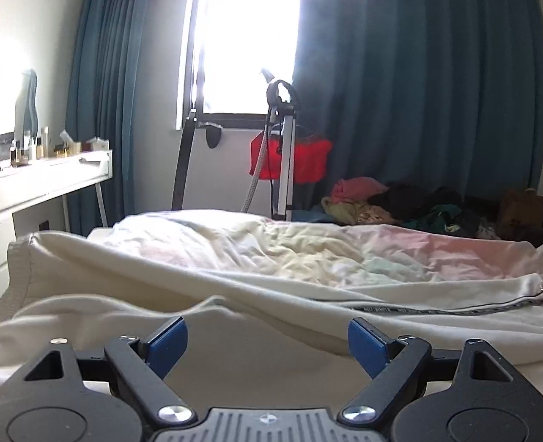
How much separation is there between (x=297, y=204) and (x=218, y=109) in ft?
2.66

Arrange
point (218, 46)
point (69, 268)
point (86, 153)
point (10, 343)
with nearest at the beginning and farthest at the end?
point (10, 343) → point (69, 268) → point (86, 153) → point (218, 46)

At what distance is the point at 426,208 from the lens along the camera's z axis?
1378 mm

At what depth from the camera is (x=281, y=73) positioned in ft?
5.71

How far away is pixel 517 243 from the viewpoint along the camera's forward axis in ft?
2.10

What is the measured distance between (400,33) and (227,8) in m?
1.07

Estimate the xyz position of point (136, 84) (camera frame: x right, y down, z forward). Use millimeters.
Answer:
(-842, -876, 1722)

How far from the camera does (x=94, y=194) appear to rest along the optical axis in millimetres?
1734

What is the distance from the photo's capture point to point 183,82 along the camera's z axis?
5.852 feet

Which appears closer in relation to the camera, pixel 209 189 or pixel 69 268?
pixel 69 268

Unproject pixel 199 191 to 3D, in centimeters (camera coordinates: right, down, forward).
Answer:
(-42.9, -18.0, 185.0)

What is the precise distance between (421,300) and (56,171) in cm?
148.4

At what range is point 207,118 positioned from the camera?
73.87 inches

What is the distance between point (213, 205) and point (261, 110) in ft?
2.14

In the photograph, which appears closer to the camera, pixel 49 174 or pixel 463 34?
pixel 49 174

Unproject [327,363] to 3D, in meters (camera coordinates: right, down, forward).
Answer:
(0.053, 0.132, 0.268)

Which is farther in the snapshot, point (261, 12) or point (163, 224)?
point (261, 12)

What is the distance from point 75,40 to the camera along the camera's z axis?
1.54 m

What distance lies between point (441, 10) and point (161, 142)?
76.83 inches

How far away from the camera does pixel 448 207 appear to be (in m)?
1.35

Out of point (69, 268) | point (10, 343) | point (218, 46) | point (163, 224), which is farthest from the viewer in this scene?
point (218, 46)

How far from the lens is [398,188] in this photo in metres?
1.51

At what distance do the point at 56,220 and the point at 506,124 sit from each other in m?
2.97
